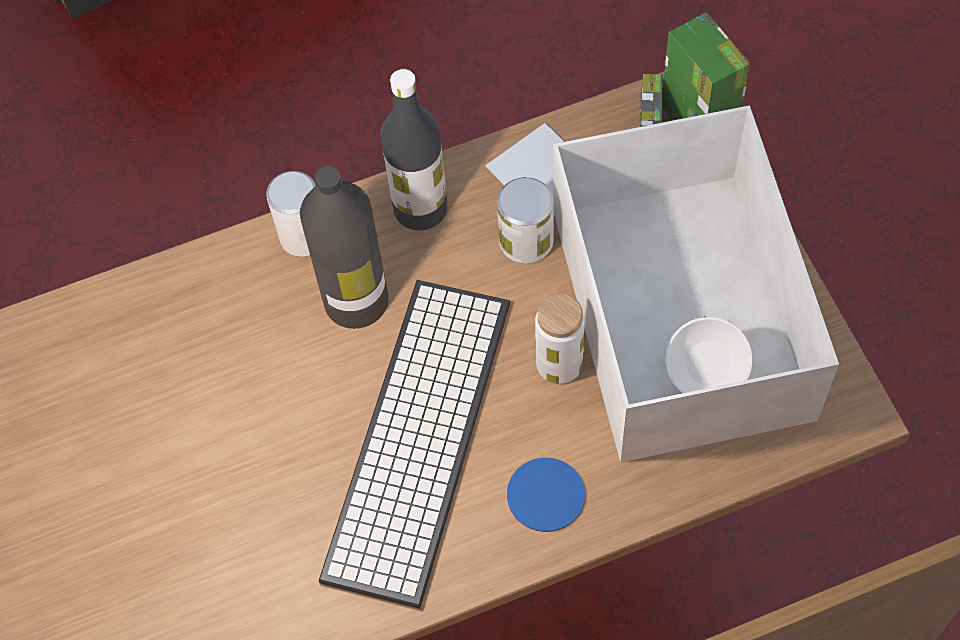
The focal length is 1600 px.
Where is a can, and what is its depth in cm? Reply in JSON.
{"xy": [525, 220], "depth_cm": 207.8}
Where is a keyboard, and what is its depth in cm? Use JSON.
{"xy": [415, 445], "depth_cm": 204.2}
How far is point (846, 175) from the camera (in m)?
3.191
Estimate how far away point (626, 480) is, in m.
2.028
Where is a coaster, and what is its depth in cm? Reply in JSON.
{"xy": [545, 494], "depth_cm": 201.9}
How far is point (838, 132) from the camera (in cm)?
323.8
